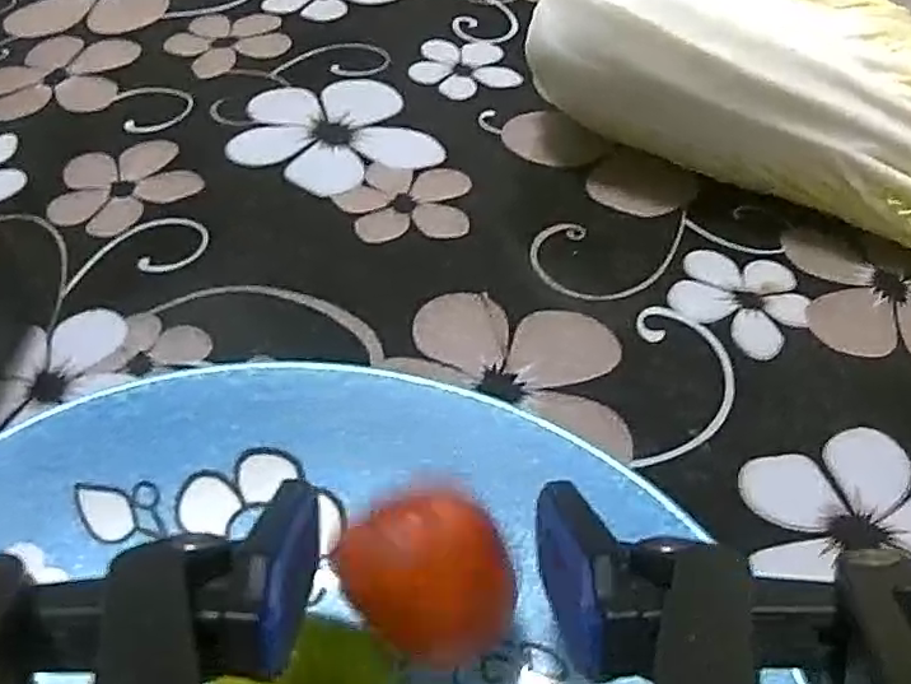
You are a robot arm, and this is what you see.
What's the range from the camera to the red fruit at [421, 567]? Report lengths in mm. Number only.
132
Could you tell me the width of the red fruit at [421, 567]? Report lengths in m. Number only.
0.024
